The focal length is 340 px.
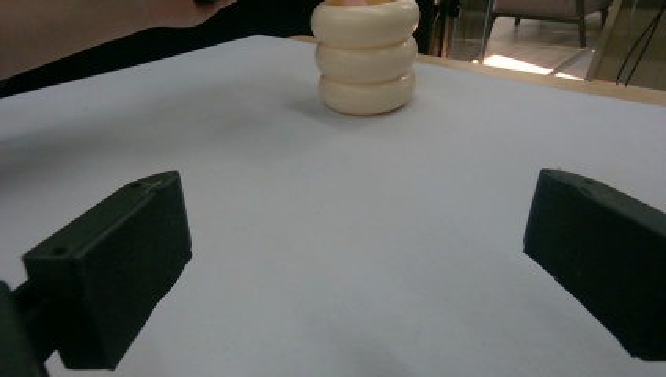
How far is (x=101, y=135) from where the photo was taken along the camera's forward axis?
14.40 inches

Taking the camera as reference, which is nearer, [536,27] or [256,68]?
[256,68]

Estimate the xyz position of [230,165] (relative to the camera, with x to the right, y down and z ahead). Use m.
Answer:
(-0.086, -0.020, 0.291)

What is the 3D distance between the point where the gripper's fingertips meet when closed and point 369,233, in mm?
101

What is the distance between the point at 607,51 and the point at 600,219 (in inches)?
61.33

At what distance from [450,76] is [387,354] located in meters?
0.37

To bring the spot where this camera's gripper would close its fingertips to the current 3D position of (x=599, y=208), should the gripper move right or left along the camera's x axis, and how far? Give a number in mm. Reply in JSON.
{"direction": "right", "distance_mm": 46}

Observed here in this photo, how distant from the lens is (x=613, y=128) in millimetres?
285

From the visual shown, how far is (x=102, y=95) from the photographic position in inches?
18.77

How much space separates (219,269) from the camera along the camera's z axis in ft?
0.65

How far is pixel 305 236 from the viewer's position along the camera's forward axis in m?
0.21

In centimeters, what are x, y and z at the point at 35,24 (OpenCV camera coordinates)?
(-22.7, -12.7, 26.0)

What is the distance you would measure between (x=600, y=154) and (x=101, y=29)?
0.41 m

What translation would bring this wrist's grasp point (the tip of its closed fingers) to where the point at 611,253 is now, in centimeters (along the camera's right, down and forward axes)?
(4.7, 0.5, -4.4)

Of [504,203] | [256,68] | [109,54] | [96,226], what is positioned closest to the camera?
[96,226]

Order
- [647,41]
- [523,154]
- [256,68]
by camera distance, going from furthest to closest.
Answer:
[647,41]
[256,68]
[523,154]

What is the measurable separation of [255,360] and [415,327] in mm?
74

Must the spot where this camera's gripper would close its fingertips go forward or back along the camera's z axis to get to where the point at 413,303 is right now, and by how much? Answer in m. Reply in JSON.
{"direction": "forward", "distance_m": 0.055}

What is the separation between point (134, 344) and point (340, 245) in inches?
4.56

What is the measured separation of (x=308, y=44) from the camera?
25.17 inches

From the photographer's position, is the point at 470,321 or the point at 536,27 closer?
the point at 470,321

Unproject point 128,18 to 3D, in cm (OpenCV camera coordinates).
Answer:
(-17.6, -14.9, 29.3)

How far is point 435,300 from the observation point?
0.17 metres

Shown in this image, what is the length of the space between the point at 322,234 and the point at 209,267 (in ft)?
0.23

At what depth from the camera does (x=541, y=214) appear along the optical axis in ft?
0.28

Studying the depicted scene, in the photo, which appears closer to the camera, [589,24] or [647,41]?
[647,41]

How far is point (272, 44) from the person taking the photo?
2.181 feet
